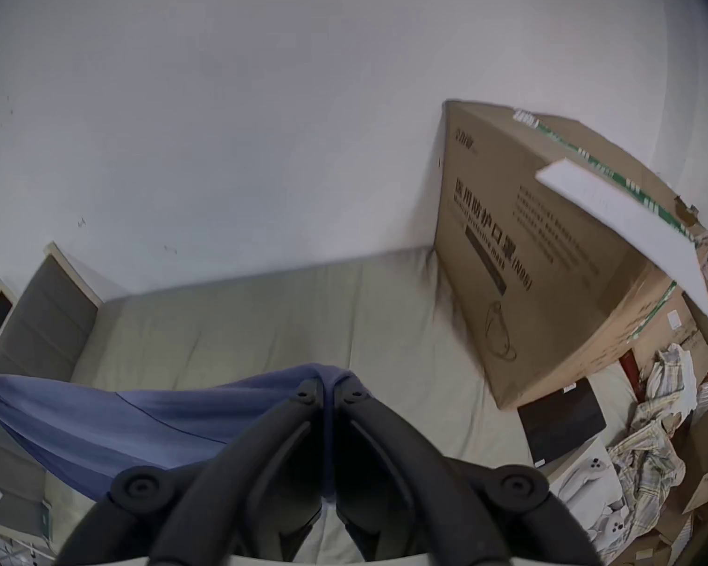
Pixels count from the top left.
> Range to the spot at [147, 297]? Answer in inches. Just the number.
33.7
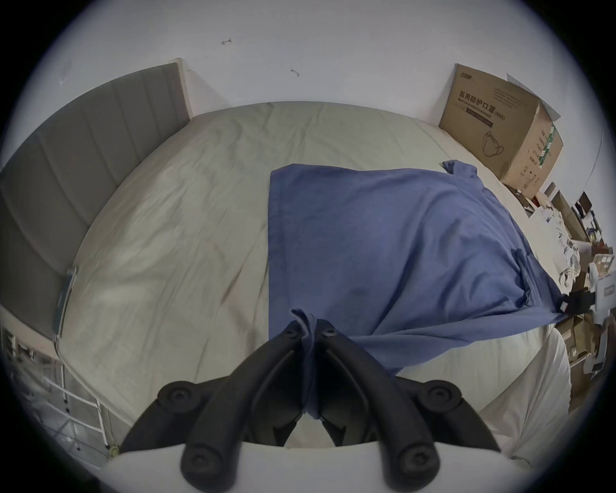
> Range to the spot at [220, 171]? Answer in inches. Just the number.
12.6
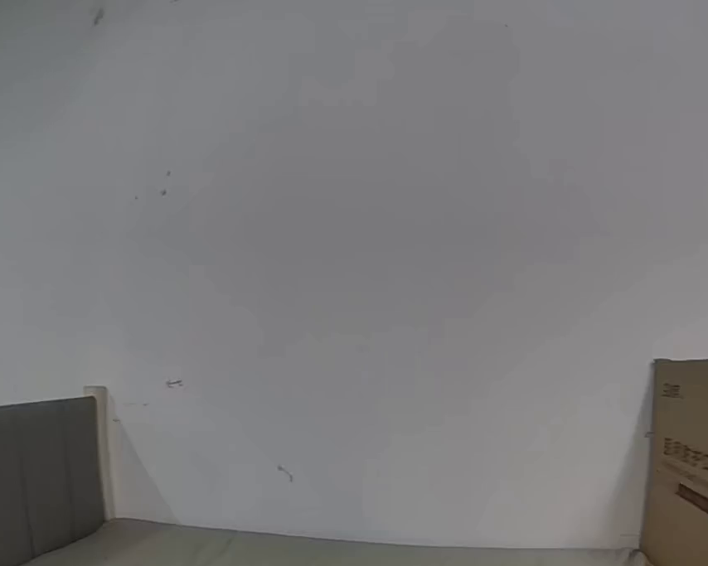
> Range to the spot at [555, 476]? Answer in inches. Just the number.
38.8
